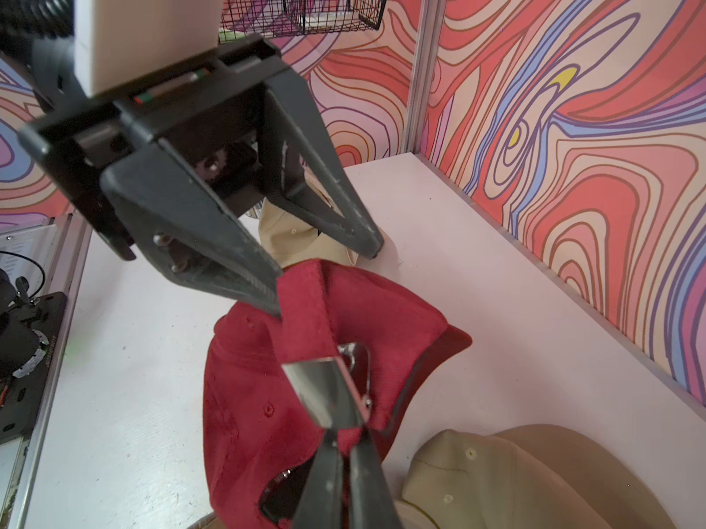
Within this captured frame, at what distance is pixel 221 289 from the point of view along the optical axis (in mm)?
126

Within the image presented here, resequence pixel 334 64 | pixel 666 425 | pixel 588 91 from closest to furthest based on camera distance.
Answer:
pixel 666 425 → pixel 588 91 → pixel 334 64

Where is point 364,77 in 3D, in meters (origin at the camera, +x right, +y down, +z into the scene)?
(0.023, -0.377, 0.639)

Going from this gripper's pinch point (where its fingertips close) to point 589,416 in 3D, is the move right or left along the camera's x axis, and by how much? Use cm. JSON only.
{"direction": "right", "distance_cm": 28.2}

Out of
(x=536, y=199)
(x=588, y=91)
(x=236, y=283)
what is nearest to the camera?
(x=236, y=283)

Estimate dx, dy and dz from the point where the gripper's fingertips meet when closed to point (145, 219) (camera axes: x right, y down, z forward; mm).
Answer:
(-74, -65, 9)

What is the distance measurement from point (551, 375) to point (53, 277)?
75.5cm

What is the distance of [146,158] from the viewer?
10.1 cm

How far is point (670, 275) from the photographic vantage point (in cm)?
38.7

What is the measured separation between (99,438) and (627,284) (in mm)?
703

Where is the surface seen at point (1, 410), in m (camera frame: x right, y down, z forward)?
(-0.400, 0.155, 0.331)

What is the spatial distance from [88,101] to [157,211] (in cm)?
4.8

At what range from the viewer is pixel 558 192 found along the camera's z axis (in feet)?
1.593

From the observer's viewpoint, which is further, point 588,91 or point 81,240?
point 81,240

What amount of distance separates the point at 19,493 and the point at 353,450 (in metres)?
0.432

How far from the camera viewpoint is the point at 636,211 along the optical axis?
0.401 m

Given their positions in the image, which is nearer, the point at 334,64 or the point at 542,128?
the point at 542,128

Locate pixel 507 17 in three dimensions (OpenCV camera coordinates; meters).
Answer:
(0.254, -0.379, 0.489)

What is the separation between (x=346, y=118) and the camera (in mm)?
681

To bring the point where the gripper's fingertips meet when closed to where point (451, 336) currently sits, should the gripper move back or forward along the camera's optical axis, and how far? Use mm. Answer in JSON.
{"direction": "forward", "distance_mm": 22}

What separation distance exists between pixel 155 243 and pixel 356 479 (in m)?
0.105

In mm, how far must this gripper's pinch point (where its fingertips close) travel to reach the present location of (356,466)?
23

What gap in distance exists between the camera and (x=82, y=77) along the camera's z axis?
106mm

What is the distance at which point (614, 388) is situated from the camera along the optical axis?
37.8 cm

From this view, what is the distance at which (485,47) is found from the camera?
21.16 inches

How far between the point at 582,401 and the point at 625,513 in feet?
0.346

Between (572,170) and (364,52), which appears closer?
(572,170)
